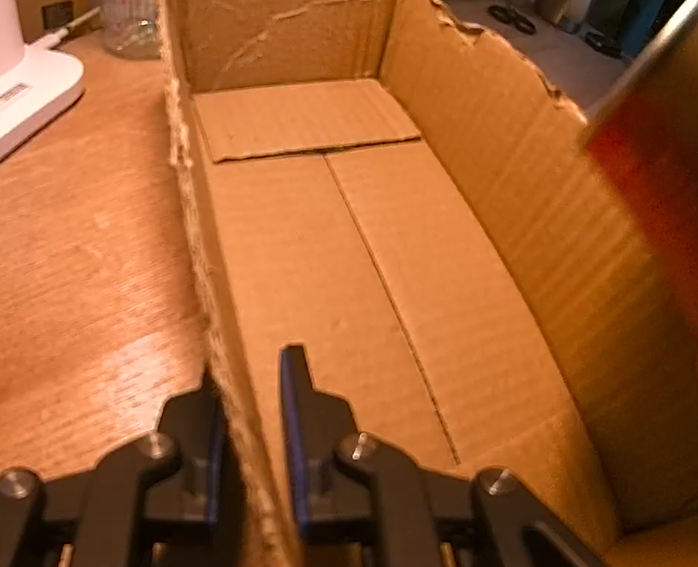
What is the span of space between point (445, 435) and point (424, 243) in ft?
0.250

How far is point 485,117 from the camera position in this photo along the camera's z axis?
176 mm

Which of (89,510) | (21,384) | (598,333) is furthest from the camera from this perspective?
(598,333)

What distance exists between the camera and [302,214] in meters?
0.174

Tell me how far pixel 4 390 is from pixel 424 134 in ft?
0.682

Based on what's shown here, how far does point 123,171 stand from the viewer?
0.539 ft

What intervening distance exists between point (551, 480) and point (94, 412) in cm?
14.5

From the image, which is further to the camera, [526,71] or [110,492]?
[526,71]

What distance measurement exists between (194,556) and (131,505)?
54 millimetres

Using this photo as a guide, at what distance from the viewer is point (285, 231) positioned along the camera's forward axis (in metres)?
0.167

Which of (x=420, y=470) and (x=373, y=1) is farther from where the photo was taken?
(x=373, y=1)

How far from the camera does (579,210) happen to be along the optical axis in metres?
0.144

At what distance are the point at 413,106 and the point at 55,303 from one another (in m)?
0.186

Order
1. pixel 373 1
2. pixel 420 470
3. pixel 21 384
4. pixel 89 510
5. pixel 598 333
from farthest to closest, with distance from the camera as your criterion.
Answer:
pixel 373 1, pixel 598 333, pixel 21 384, pixel 420 470, pixel 89 510

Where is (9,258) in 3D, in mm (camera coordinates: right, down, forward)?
(-118, -7, 127)

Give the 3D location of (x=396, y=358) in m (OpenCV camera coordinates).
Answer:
(0.016, 0.025, 0.148)

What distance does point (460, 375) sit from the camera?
0.488 feet

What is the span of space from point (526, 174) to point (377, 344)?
8.6 centimetres

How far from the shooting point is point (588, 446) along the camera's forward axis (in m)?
0.142

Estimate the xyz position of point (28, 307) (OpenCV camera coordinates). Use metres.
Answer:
(-0.102, 0.010, 0.120)

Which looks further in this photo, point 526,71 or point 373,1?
point 373,1

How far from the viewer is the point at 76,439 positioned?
10.5cm

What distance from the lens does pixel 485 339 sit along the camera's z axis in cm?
15.9
